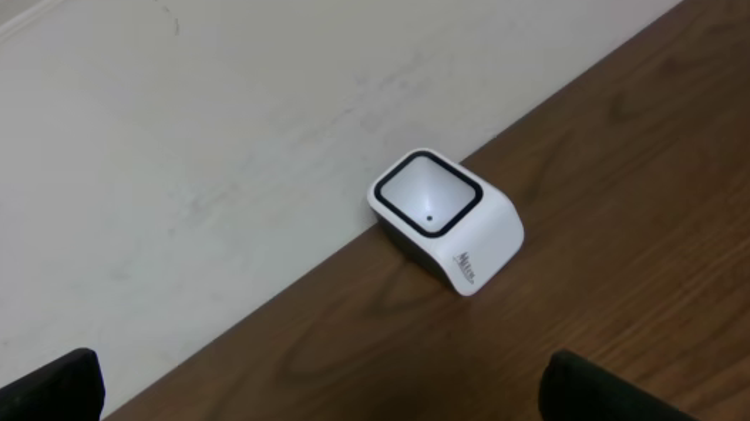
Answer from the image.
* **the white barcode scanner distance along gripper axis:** 29.2 cm.
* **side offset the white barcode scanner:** Right by 11.5 cm.
